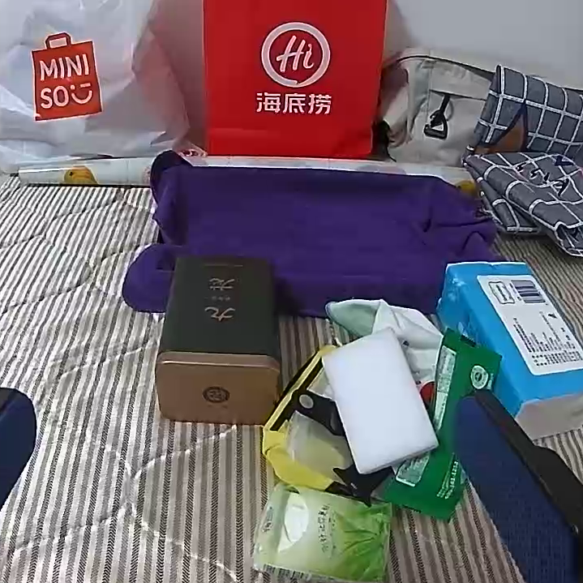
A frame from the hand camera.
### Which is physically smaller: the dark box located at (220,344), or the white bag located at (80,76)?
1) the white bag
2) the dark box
2

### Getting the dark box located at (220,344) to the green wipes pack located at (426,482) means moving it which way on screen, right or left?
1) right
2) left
1

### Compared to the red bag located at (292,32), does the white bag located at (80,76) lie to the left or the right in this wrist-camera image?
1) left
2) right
1

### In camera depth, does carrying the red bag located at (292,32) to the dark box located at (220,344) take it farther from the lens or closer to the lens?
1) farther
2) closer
2

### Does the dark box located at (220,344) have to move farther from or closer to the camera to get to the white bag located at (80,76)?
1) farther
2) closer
1

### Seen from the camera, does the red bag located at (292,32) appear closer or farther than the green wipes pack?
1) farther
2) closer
1

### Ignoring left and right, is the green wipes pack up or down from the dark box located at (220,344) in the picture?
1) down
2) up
1

